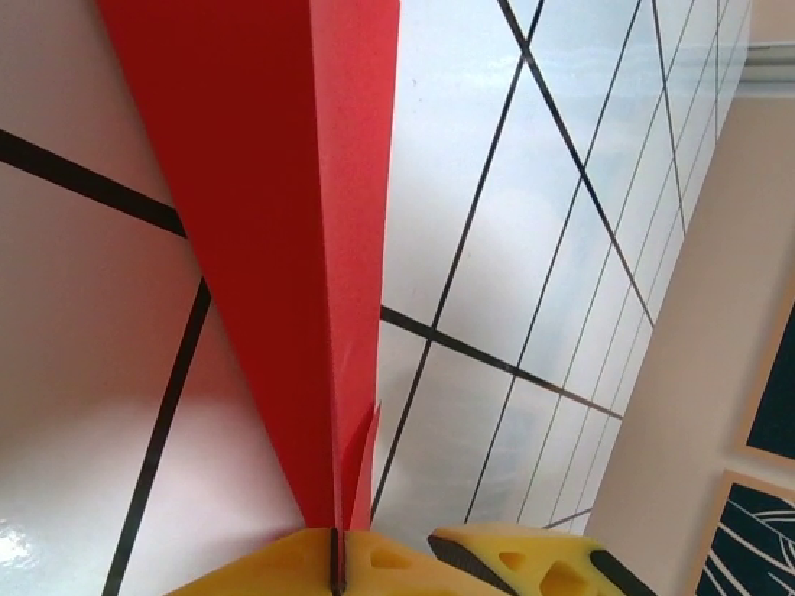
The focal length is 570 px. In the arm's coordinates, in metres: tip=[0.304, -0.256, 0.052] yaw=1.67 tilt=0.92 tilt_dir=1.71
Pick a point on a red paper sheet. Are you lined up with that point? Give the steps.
Red paper sheet: at (282, 261)
Where the gripper would land if lowered vertically: (173, 465)
Gap right in the image ≈ 0.018 m
Gap up in the image ≈ 0.041 m
Image right, in the arm's axes = (cos(yaw), sin(yaw)) = (cos(1.67), sin(1.67)) = (-0.099, 0.995)
Image up, in the arm's axes = (-sin(yaw), cos(yaw)) = (-0.995, -0.099)
Move = gap right × image right + gap up × image up = 0.018 × (-0.099, 0.995) + 0.041 × (-0.995, -0.099) = (-0.043, 0.014) m
New position = tip + move = (0.304, -0.256) + (-0.043, 0.014) = (0.261, -0.242) m
Distance to move = √((-0.043)² + 0.014²) = 0.045 m
Lined up (within 0.02 m)? 0.045 ≥ 0.02, so no
